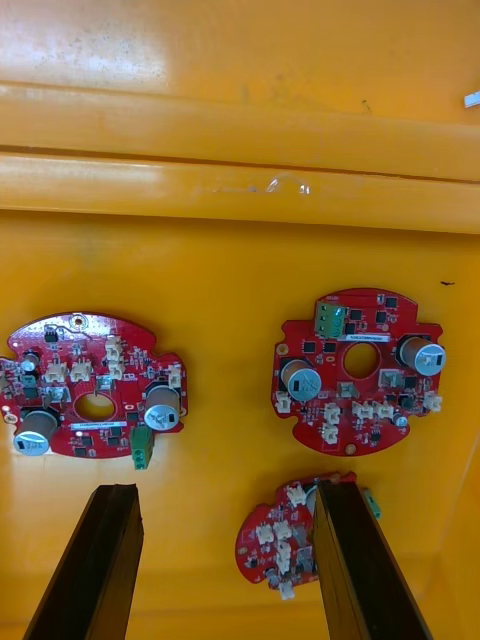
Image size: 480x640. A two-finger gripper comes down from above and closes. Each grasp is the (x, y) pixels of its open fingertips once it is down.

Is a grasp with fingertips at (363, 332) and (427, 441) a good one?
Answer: No

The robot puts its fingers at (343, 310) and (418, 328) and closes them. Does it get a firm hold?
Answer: No

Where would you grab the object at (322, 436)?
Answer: [[299, 446], [340, 293]]

